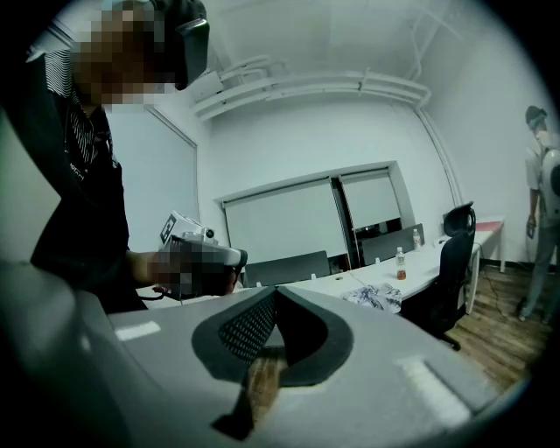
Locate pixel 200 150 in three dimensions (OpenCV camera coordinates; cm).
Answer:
(-89.0, -82.2, 128.1)

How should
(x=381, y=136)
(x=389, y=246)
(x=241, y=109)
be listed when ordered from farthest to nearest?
(x=241, y=109), (x=381, y=136), (x=389, y=246)

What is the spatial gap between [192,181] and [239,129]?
93.8 cm

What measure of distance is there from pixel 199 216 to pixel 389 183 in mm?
2176

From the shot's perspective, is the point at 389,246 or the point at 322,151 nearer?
the point at 389,246

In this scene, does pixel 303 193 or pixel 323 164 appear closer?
pixel 323 164

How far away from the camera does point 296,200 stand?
4.702 ft

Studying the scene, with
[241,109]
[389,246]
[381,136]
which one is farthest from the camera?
[241,109]

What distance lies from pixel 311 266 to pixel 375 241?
2.180 feet

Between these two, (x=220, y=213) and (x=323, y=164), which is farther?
(x=220, y=213)

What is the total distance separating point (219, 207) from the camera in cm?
148.0

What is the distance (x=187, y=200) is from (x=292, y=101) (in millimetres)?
1770

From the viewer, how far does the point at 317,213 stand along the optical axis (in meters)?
1.39

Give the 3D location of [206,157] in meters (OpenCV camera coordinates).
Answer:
(-0.865, -0.774, 1.375)

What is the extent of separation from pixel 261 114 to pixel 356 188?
60.31 inches

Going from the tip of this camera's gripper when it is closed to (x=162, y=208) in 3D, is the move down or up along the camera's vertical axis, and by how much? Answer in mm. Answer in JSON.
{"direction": "up", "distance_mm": 147}

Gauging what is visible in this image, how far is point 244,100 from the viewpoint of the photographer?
1.18m

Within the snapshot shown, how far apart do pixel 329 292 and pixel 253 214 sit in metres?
1.08

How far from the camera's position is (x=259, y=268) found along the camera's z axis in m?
1.25

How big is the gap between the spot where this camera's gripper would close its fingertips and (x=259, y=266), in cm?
122.5

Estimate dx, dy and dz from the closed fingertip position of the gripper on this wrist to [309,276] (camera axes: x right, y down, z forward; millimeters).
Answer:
(295, 465, 1069)

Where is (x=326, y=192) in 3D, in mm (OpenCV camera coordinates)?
(530, -319, 1394)

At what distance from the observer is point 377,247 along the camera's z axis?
107.9 cm

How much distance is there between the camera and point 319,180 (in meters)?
1.42

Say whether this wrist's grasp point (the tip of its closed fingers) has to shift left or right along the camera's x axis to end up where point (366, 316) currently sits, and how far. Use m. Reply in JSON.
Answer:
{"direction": "right", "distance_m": 0.055}

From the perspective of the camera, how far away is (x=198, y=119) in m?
1.25

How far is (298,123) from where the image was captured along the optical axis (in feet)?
4.46
